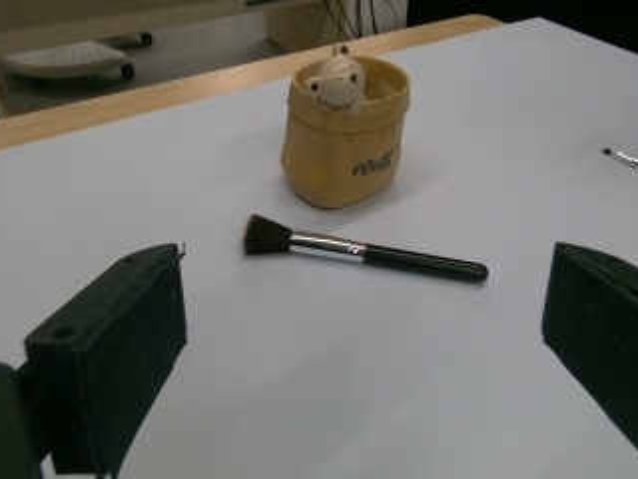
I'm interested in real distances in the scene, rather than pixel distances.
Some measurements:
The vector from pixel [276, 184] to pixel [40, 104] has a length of 168.5 centimetres.
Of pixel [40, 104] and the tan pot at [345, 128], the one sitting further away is pixel [40, 104].
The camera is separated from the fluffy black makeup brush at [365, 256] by 26.1 centimetres.
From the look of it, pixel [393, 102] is 26.3 centimetres from the camera.
